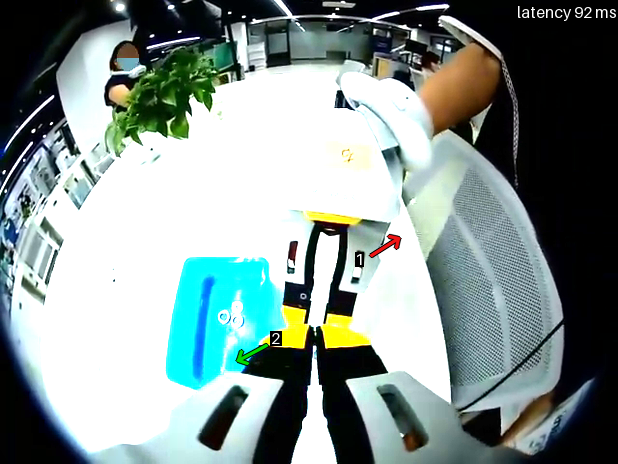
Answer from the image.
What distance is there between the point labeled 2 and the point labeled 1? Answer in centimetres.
29.7 cm
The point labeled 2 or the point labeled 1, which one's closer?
the point labeled 2
